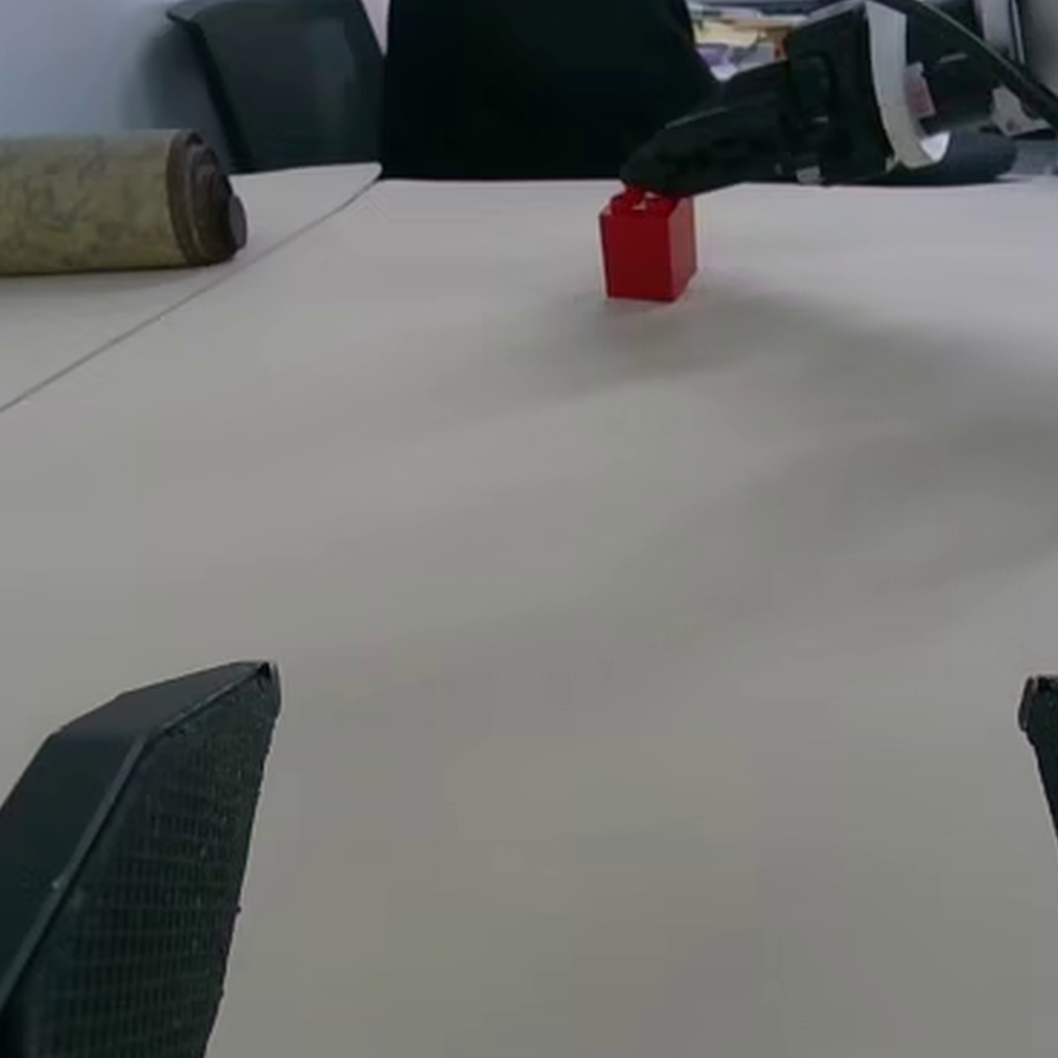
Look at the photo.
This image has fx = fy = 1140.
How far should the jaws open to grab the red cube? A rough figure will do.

The width of the red cube is 4 centimeters.

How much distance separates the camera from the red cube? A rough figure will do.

The range from the camera to the red cube is 49 centimeters.

